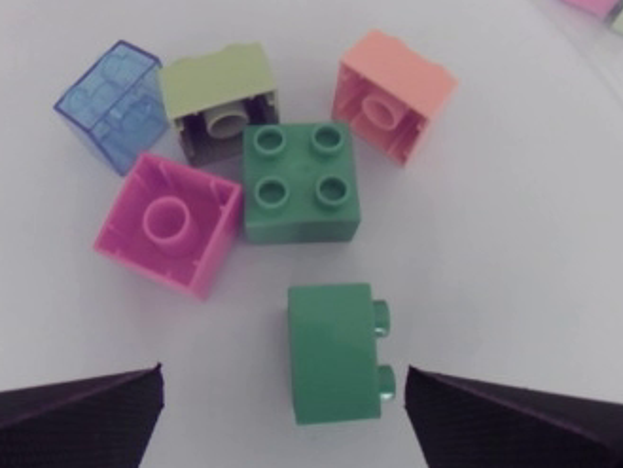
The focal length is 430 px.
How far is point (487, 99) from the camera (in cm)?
14.5
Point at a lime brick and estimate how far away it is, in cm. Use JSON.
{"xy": [220, 95], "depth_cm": 11.0}
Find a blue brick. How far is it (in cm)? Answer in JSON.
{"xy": [110, 103], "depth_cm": 11.3}
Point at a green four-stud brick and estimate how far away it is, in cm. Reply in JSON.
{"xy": [302, 180], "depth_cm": 11.6}
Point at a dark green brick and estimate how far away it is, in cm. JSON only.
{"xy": [336, 351], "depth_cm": 9.6}
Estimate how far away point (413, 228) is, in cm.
13.3
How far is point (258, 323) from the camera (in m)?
0.126
